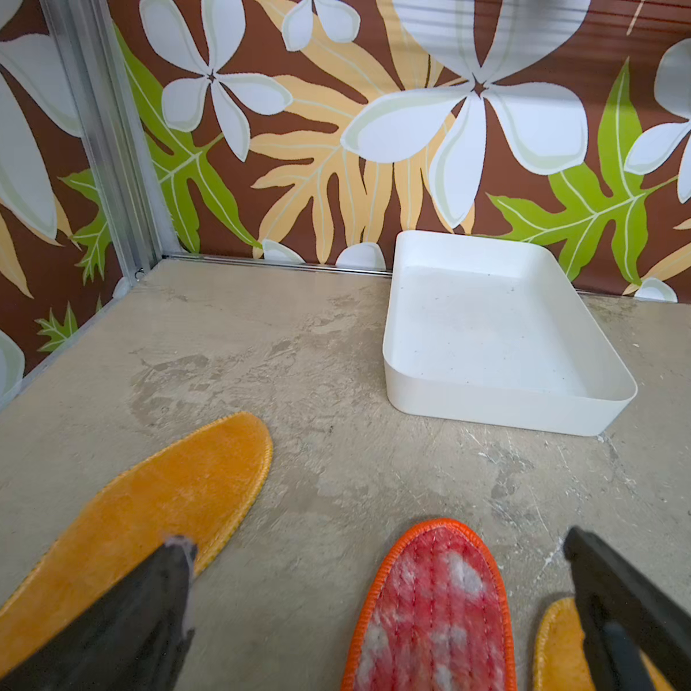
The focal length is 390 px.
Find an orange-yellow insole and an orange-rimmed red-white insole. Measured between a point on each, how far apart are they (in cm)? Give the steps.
Orange-yellow insole: pixel (189, 493), depth ≈ 22.1 cm
Orange-rimmed red-white insole: pixel (431, 639), depth ≈ 17.6 cm
Offset in the image plane ≈ 14.1 cm
Depth offset = 22.1 - 17.6 = 4.5 cm
Distance = √(offset in the image plane² + depth offset²) = √(14.1² + 4.5²) = 14.8 cm
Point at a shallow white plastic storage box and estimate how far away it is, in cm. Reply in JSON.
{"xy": [500, 351], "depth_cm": 37.0}
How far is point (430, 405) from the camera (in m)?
0.288
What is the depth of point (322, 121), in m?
0.412
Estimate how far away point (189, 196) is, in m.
0.469
